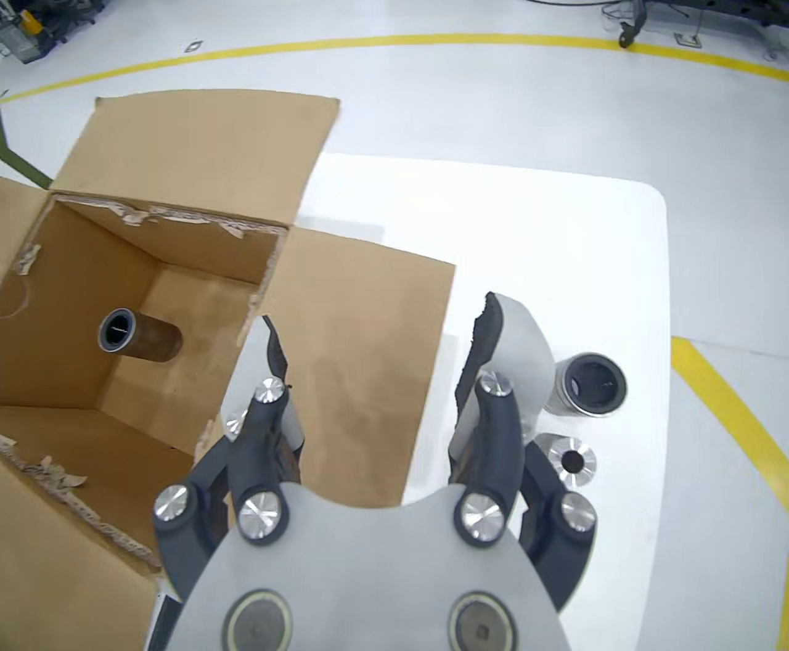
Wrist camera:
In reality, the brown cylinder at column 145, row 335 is two inches wide.
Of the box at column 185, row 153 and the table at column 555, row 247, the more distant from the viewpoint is the table.
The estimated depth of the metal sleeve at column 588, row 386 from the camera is ten inches.
